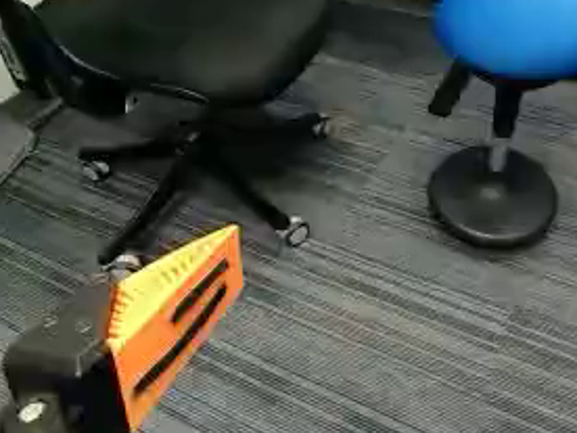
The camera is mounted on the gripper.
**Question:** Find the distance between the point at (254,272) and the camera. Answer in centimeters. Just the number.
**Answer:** 123.1

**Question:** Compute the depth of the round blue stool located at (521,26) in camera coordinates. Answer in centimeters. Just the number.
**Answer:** 73.3

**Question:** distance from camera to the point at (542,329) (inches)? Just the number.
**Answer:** 39.2

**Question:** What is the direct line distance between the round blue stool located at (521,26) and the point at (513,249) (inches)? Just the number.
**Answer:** 22.7

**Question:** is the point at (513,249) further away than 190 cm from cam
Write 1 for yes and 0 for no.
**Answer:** 0

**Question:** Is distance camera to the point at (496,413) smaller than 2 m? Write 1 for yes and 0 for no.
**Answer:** 1

